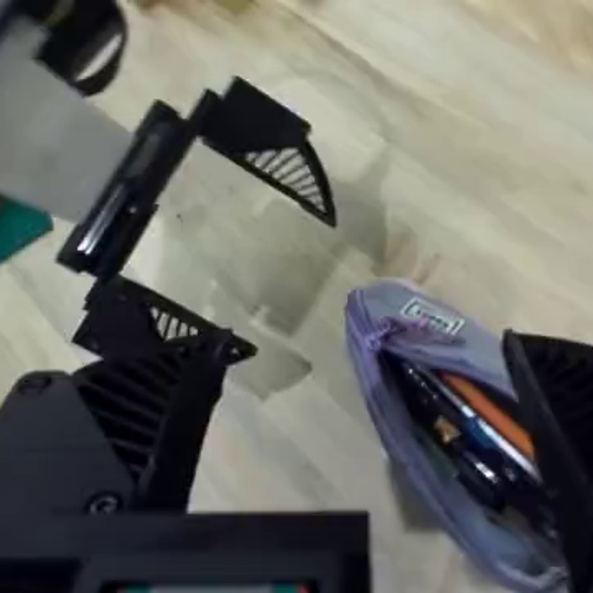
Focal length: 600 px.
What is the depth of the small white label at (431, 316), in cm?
40.0
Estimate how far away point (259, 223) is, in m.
0.519
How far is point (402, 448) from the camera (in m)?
0.345
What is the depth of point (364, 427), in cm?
44.5
